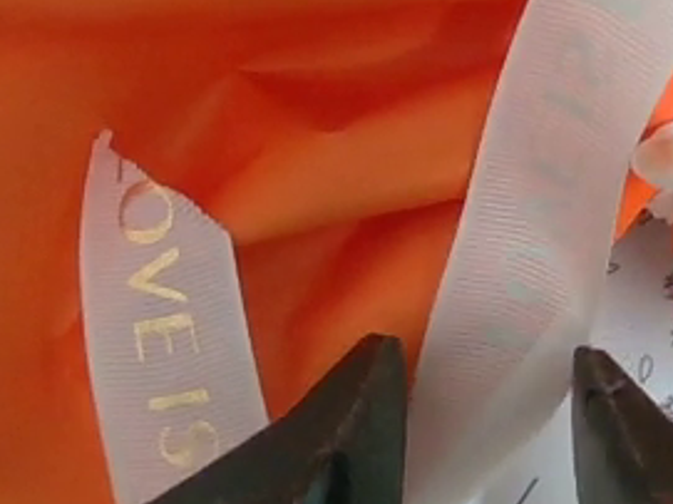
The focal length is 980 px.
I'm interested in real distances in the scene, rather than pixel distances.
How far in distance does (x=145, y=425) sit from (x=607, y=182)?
7.8 cm

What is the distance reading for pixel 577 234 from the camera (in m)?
0.144

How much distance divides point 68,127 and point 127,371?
3.8cm

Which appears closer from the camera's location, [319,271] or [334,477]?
[334,477]

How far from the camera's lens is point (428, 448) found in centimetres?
15.2

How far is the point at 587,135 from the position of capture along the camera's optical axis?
14.0 centimetres

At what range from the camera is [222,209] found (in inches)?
5.88

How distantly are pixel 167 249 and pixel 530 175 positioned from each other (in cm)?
5.5

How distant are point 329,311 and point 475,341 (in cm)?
2.4

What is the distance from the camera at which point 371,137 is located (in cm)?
14.8

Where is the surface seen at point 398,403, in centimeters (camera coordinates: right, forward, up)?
(0.9, 14.3, -2.2)

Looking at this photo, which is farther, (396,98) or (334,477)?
(396,98)

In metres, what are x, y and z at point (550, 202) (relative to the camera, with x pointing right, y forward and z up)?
(0.032, 0.143, 0.007)

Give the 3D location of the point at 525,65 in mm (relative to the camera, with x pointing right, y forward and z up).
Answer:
(27, 138, 27)

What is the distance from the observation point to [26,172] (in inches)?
6.12

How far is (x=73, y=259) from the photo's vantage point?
16.1cm

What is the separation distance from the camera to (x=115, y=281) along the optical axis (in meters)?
0.153

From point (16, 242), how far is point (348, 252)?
0.051m

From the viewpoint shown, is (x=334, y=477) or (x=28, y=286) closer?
(x=334, y=477)

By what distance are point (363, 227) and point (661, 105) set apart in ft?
0.169

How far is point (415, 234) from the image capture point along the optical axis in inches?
6.07
